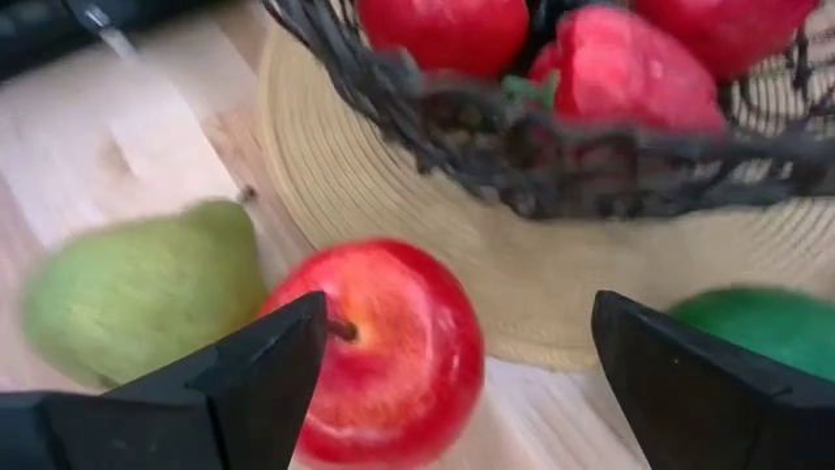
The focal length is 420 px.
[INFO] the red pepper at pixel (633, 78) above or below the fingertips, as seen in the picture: above
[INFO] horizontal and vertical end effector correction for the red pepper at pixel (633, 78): right 6.8 cm and up 5.6 cm
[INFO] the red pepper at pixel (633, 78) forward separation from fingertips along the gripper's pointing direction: 6.9 cm
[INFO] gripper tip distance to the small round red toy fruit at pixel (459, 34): 12.9 cm
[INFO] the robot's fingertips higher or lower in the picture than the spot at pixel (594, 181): lower
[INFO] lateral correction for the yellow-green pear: left 9.6 cm
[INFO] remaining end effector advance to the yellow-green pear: 2.2 cm
